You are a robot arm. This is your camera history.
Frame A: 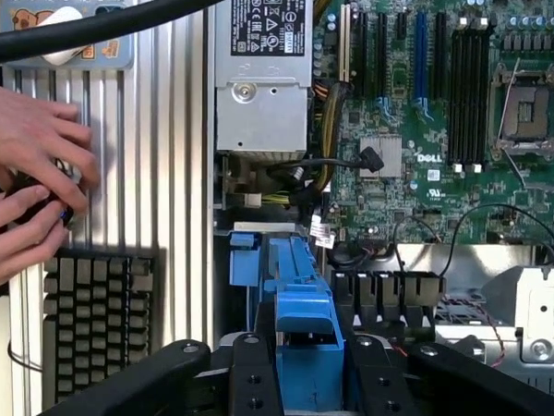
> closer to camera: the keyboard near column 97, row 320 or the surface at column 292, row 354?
The surface at column 292, row 354.
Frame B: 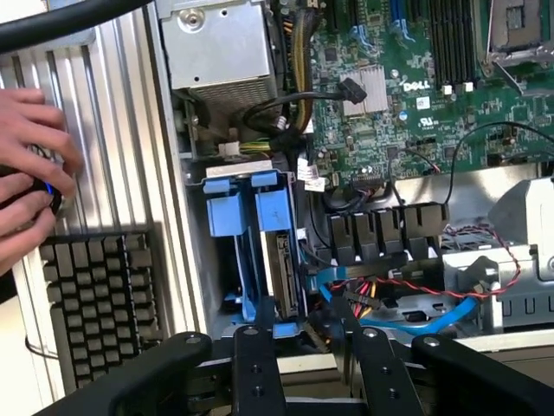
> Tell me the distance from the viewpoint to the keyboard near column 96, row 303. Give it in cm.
37.4 centimetres.
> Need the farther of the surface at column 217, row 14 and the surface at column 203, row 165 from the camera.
The surface at column 203, row 165.
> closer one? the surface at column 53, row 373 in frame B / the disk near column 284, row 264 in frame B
The disk near column 284, row 264 in frame B.
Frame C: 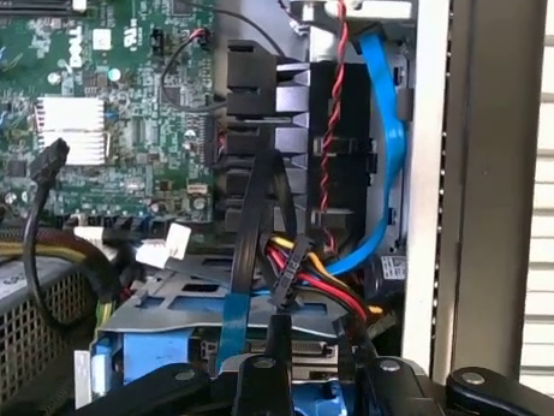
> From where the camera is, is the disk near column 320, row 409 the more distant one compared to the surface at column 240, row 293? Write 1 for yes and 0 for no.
1
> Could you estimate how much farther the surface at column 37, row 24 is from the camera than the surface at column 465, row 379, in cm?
21.1 centimetres.
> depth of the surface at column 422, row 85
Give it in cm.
16.6 centimetres.
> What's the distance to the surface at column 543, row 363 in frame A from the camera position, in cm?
32.4 centimetres.
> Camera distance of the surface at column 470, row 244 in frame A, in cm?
40.2 centimetres.
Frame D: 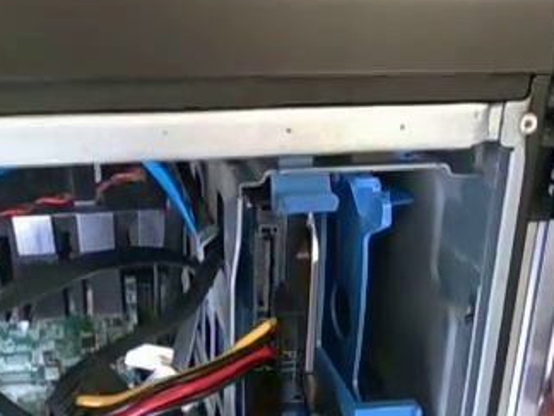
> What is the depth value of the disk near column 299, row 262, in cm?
18.9 centimetres.
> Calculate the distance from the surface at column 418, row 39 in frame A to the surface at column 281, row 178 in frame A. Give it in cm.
20.7 centimetres.
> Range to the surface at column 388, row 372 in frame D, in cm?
26.1 centimetres.
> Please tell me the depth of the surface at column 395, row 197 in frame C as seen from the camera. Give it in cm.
19.4 centimetres.
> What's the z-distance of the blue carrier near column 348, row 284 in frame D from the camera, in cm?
23.0 centimetres.
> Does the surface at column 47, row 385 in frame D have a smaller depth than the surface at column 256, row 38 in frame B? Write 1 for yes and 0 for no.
0
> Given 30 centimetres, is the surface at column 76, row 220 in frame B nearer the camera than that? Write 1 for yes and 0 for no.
0
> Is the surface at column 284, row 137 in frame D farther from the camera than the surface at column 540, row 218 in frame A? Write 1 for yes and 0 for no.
0
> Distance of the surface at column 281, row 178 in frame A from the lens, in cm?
36.9 centimetres.
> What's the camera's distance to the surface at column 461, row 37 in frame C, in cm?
16.3 centimetres.
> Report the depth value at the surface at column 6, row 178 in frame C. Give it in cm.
32.9 centimetres.
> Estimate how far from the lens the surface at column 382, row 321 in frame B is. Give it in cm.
25.0 centimetres.
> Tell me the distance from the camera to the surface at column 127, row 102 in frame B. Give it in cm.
37.9 centimetres.
